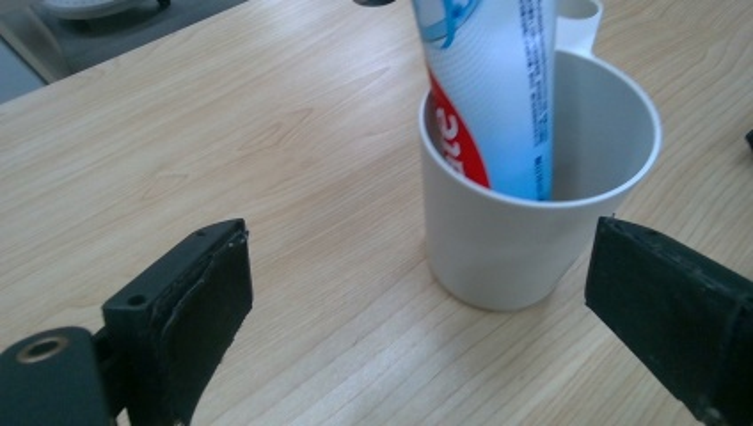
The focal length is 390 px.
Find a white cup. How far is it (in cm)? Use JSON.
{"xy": [505, 242], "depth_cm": 12.9}
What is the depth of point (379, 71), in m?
0.307
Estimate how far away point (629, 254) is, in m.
0.079
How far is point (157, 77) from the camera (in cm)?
33.2
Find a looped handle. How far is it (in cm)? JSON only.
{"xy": [576, 31], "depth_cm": 14.9}
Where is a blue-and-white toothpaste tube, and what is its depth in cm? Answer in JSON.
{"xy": [487, 38], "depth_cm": 11.7}
